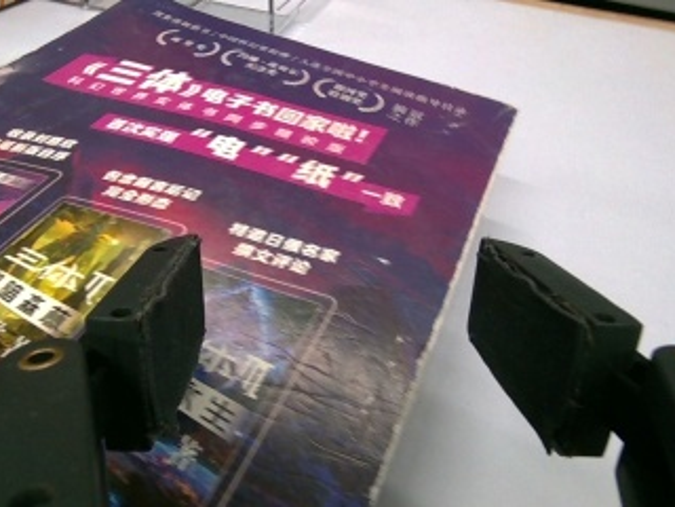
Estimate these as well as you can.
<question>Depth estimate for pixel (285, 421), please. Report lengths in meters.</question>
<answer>0.085 meters</answer>
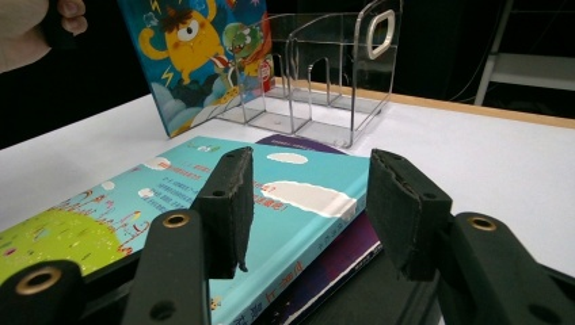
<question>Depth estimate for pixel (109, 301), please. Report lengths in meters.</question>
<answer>0.061 meters</answer>
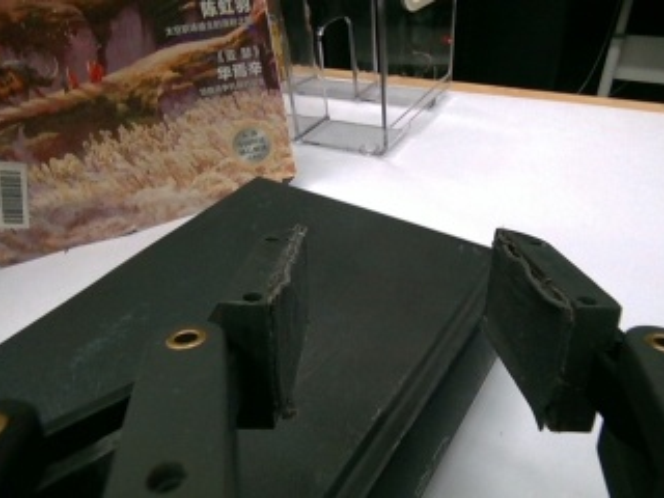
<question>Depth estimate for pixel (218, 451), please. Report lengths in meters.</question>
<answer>0.052 meters</answer>
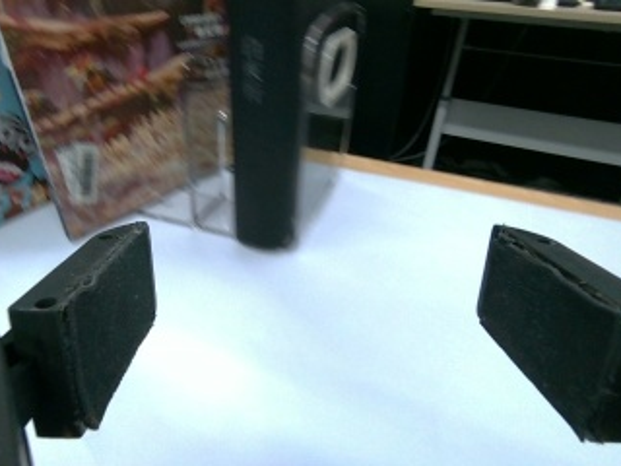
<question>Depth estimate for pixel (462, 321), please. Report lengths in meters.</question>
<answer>0.254 meters</answer>
